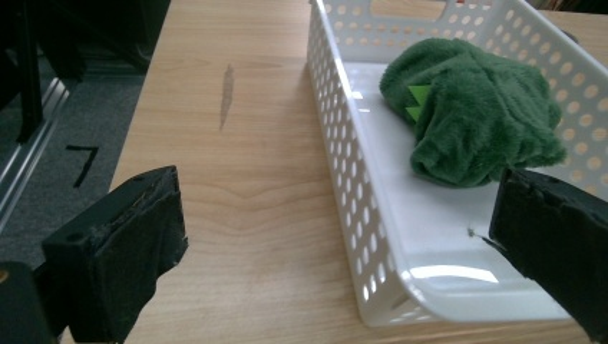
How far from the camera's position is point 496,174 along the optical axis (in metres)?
0.211

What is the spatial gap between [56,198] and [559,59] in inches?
43.41

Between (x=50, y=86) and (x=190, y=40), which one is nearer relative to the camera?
(x=190, y=40)

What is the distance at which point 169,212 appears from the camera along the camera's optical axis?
81 mm

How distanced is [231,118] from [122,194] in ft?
0.664

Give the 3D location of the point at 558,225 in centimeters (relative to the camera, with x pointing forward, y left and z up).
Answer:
(6.9, -5.7, -1.2)

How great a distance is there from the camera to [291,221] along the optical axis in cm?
21.2

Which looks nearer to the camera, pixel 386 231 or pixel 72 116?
pixel 386 231

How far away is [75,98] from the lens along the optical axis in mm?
1110

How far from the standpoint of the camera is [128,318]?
0.065 m

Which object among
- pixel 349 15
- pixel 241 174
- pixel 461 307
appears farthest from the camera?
pixel 349 15

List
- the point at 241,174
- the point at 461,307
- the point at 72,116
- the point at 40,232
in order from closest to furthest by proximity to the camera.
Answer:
the point at 461,307 < the point at 241,174 < the point at 40,232 < the point at 72,116

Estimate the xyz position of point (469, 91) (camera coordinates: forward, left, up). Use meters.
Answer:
(0.212, -0.113, 0.056)

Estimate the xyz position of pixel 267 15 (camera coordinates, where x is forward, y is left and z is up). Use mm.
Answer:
(382, 45, 194)

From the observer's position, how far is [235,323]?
0.555 feet

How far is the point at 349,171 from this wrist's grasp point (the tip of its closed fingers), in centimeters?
7.4

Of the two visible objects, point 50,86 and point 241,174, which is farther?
point 50,86

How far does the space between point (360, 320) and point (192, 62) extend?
271mm

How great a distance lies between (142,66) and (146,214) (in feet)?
4.358

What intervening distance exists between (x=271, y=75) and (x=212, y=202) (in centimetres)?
15.5

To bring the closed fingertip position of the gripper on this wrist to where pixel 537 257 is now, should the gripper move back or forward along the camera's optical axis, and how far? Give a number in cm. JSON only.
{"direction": "back", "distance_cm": 3.6}

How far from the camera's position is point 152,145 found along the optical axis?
0.236 m

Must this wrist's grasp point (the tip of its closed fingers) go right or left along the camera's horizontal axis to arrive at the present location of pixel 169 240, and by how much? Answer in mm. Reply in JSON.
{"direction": "left", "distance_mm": 45}

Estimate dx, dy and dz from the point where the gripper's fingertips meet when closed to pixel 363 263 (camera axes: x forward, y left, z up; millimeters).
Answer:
(55, -22, -47)

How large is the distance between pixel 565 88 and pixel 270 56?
0.267 m

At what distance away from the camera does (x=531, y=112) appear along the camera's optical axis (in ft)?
0.668

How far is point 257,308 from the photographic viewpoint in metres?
0.175
